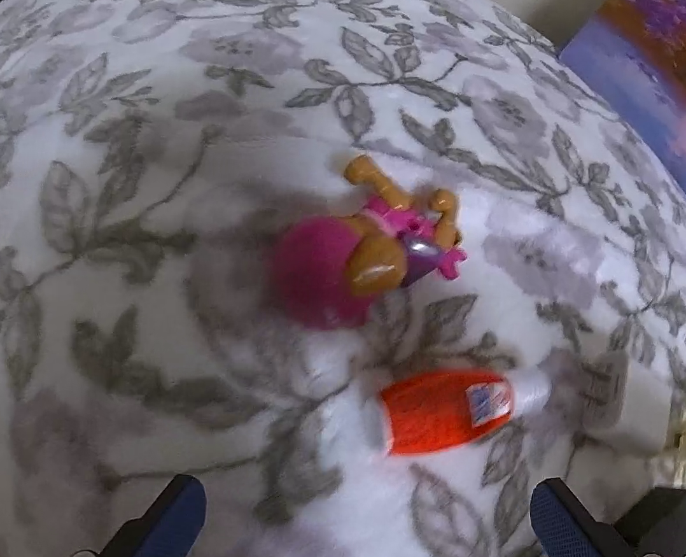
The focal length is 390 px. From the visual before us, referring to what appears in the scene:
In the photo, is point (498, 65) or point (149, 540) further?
point (498, 65)

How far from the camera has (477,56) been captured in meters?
0.246

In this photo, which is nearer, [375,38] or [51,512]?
[51,512]

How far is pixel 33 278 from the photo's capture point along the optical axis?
124 mm

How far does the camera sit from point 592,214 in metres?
0.206

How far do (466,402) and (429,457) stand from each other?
2.7 cm

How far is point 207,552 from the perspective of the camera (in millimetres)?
101

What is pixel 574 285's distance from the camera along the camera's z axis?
0.179m

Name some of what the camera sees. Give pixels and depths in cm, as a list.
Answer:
- orange glue bottle (440, 414): 11.9 cm

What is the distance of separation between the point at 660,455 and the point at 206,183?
273 mm

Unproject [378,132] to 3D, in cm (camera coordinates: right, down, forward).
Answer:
(1.7, -7.4, 18.7)

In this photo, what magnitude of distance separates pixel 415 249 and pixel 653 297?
173 millimetres

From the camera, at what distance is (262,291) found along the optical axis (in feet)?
0.464

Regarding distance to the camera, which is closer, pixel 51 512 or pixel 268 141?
pixel 51 512

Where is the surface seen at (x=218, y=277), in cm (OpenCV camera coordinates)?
(-4.6, -0.1, 14.0)

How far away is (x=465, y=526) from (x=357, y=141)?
17.5 centimetres

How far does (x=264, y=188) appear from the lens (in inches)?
6.18

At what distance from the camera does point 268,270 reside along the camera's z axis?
0.475 ft
